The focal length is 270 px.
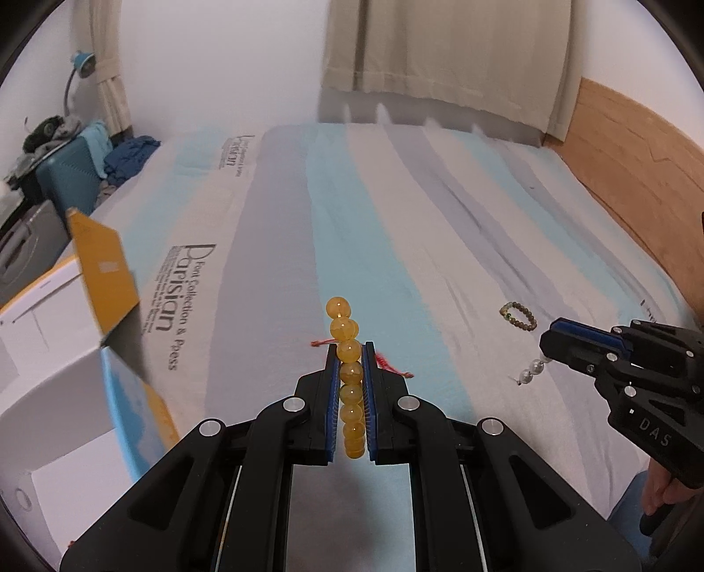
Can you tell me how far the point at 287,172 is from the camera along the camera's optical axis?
0.657 meters

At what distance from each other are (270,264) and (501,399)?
0.379 metres

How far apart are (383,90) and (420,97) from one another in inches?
9.10

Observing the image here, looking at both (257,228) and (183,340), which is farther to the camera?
(257,228)

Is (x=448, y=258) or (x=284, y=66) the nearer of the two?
(x=448, y=258)

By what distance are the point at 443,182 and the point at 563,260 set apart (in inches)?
14.94

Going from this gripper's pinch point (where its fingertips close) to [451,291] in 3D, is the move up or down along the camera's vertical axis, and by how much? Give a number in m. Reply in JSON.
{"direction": "up", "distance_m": 0.031}

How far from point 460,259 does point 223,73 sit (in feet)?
3.400

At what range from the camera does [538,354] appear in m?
0.311

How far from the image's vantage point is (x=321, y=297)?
36.9cm

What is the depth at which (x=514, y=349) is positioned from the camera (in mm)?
318

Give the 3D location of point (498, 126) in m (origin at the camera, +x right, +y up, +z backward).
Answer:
(0.735, 0.802, -1.013)

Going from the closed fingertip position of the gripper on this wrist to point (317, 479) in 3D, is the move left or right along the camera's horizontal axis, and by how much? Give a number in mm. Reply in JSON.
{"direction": "left", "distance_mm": 30}

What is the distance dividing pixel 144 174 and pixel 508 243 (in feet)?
3.565

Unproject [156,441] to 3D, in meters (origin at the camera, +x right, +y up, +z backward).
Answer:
(-0.162, -0.128, -0.156)

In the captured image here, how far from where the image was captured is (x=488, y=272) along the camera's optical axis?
1.422ft

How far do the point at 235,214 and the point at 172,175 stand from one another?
0.382 m

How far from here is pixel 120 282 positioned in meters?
0.258

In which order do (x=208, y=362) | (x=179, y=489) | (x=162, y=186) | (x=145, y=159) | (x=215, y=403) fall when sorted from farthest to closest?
(x=145, y=159), (x=162, y=186), (x=208, y=362), (x=215, y=403), (x=179, y=489)

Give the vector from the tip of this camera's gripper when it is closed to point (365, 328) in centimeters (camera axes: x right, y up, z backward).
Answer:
(2.0, -1.4, -20.6)

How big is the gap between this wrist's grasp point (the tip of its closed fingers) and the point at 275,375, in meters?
0.181

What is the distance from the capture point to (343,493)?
0.199 m

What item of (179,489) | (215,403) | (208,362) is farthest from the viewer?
(208,362)

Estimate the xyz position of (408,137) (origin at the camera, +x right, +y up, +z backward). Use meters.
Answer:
(0.212, 0.549, -0.856)

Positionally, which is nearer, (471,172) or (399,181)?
(399,181)

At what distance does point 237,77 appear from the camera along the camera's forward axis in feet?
2.353

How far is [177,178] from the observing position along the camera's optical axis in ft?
2.070
